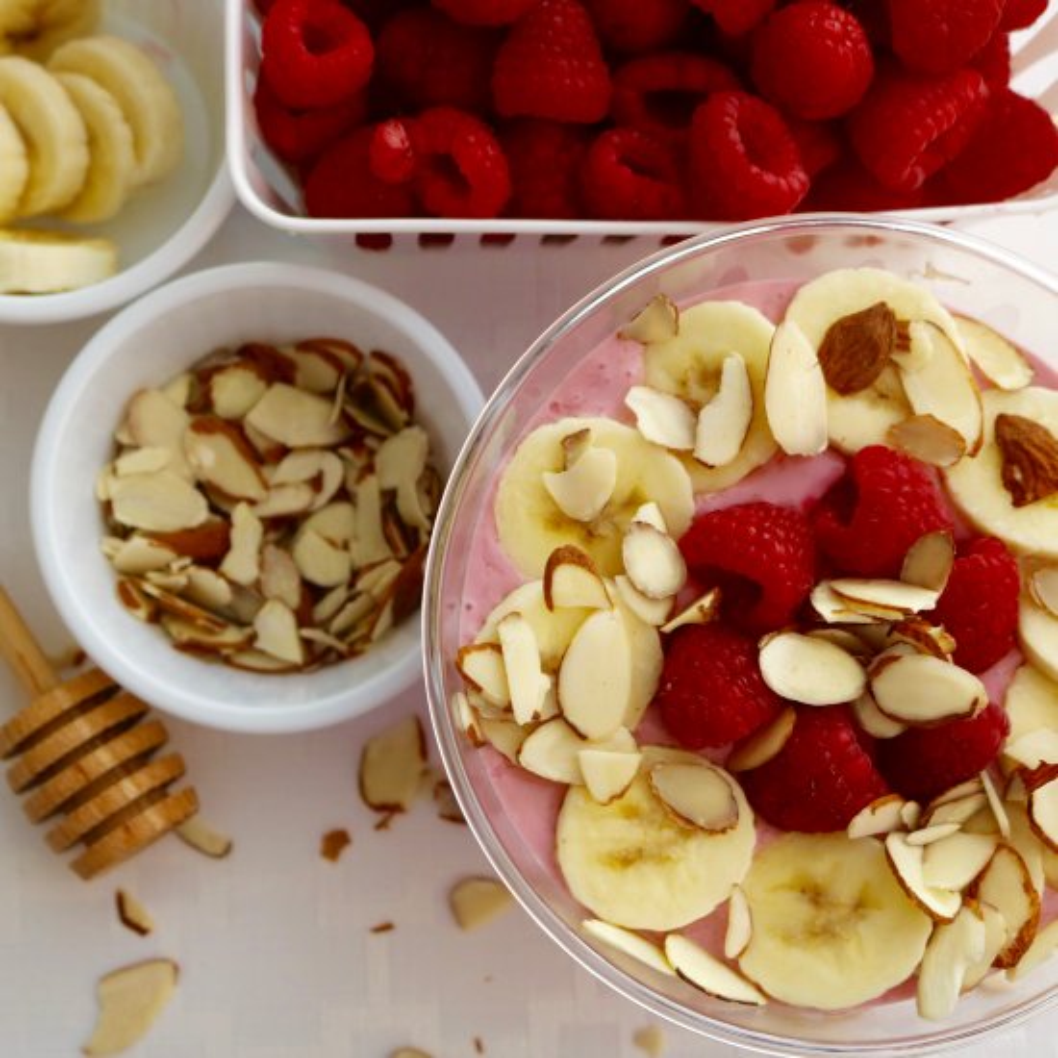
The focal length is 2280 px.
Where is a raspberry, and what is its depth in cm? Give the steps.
Location: (816, 774)
Opposite edges: (764, 818), (864, 735)
Apparent span = √((864 − 764)² + (818 − 735)²) = 130 px
True span ≈ 1.9 cm
Distance from the camera = focal length × true span / apparent span = 2280 × 1.9 / 130 = 33.3 cm
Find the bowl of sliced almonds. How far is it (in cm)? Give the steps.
Location: (252, 495)
Opposite edges: (191, 718), (310, 268)
Apparent span = √((310 − 191)² + (718 − 268)²) = 465 px
True span ≈ 8.1 cm
Distance from the camera = focal length × true span / apparent span = 2280 × 8.1 / 465 = 39.7 cm
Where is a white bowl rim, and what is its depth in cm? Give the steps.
Location: (49, 454)
Opposite edges: (183, 716), (268, 262)
Apparent span = √((268 − 183)² + (716 − 262)²) = 462 px
True span ≈ 7.8 cm
Distance from the camera = focal length × true span / apparent span = 2280 × 7.8 / 462 = 38.5 cm
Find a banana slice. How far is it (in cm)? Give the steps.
Location: (606, 529)
Opposite edges: (497, 516), (685, 472)
Apparent span = √((685 − 497)² + (516 − 472)²) = 193 px
True span ≈ 3.0 cm
Distance from the camera = focal length × true span / apparent span = 2280 × 3.0 / 193 = 35.4 cm
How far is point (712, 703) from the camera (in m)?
0.338
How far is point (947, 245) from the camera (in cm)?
36.6
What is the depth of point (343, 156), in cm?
38.1
